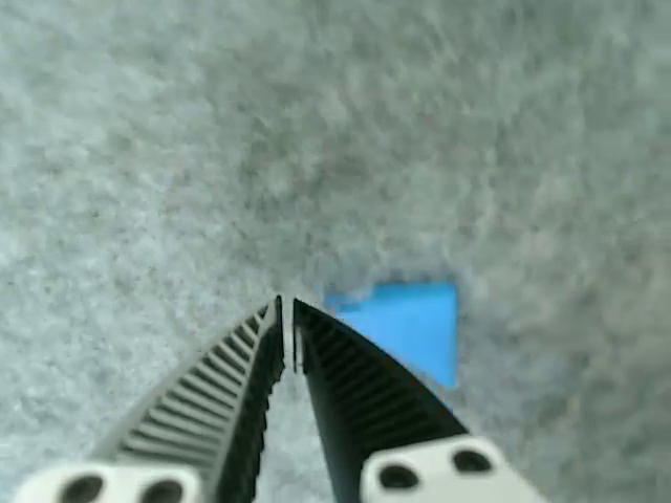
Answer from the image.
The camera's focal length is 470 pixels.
For this image, determine the depth of point (17,443). Tell me briefly.
Looks like 5.8 inches.

For this image, determine the depth of point (481,183). Tell me briefly.
Looks like 4.7 inches.

For this image, determine the depth of point (340,296). Tell me briefly.
Looks like 5.1 inches.

For this image, determine the depth of point (65,397). Tell me briefly.
Looks like 5.6 inches.

For this image, determine the depth of point (493,377). Tell me briefly.
Looks like 5.7 inches.

For this image, determine the depth of point (618,99). Tell me briefly.
Looks like 4.4 inches.

